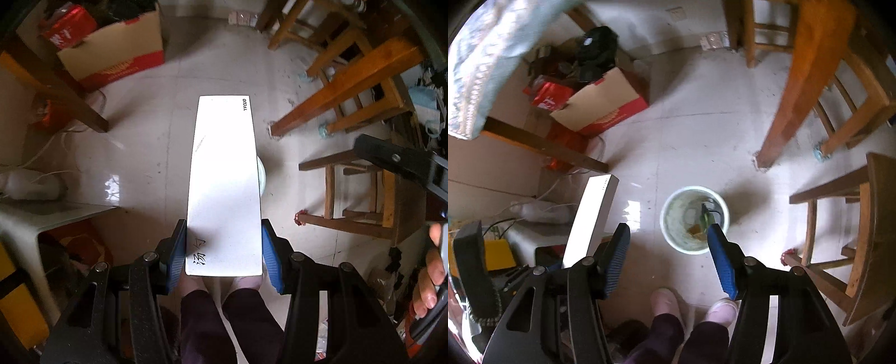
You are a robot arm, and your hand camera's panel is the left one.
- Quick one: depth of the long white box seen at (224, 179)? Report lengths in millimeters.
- Roughly 117 millimetres
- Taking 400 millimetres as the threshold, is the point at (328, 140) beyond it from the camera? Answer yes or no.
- Yes
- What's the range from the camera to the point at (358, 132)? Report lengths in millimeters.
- Roughly 760 millimetres
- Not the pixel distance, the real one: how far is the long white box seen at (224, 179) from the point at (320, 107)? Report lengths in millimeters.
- Roughly 395 millimetres
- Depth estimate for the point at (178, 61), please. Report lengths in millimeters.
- Roughly 589 millimetres
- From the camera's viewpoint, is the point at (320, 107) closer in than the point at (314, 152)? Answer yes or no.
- Yes
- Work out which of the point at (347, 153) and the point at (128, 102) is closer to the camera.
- The point at (347, 153)
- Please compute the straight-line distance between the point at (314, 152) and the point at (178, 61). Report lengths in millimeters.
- Roughly 709 millimetres
